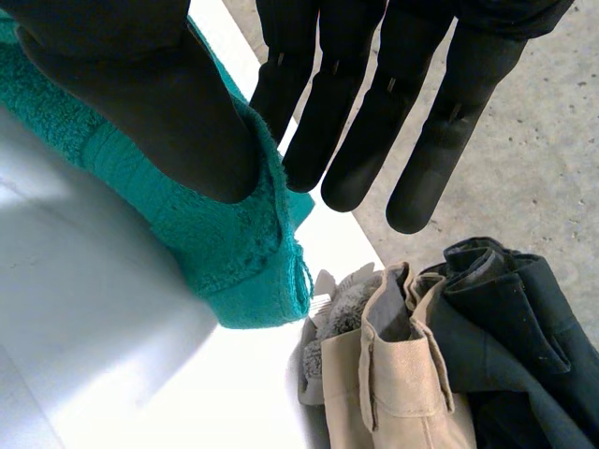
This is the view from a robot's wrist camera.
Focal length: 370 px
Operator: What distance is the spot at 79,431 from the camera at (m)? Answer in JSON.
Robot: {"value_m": 0.131}
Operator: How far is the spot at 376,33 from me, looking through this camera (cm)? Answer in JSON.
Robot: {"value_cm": 57.2}
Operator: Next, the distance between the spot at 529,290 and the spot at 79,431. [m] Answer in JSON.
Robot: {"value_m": 0.220}
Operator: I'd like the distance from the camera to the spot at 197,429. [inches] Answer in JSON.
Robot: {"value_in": 6.7}
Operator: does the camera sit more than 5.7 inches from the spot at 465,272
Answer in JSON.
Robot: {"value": true}
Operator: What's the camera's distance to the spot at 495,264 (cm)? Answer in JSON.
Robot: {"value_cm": 26.1}
